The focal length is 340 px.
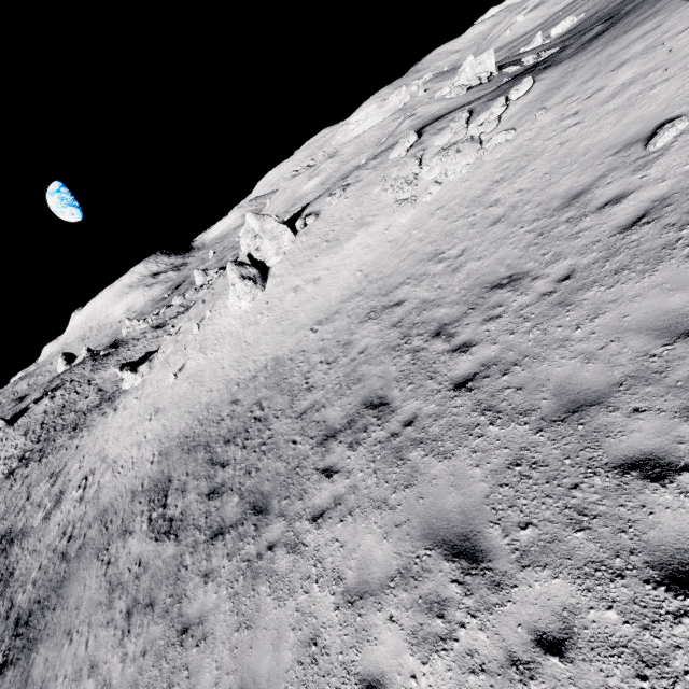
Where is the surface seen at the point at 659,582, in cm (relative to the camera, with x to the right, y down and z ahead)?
(282, 213, 308)

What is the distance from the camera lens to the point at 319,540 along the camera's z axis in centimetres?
682

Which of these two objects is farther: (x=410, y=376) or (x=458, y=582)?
(x=410, y=376)

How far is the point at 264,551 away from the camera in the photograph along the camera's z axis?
25.5 feet

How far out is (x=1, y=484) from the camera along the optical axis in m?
34.2

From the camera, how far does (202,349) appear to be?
73.5 ft

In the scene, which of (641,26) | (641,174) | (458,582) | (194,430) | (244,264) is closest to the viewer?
(458,582)

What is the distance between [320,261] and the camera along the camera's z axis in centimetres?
1916

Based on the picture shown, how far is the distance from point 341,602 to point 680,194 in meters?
8.86

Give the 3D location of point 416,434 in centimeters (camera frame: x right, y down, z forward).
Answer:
(143, 179, 686)

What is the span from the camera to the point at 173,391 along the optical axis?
21.2m

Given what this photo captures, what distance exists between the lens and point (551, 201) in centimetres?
866

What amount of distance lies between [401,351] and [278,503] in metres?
5.03

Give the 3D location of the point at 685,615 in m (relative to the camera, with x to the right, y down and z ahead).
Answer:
(2.82, 2.24, 2.85)

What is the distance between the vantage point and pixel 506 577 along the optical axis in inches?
157

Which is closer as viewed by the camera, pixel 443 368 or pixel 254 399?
pixel 443 368

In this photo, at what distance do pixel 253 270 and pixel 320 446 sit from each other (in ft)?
49.9

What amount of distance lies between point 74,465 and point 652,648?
3294cm

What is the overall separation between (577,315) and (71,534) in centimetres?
2221

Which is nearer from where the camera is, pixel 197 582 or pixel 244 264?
pixel 197 582

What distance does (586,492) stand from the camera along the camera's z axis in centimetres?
399

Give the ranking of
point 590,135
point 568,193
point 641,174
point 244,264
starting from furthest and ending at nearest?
1. point 244,264
2. point 590,135
3. point 568,193
4. point 641,174

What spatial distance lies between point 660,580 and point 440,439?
133 inches
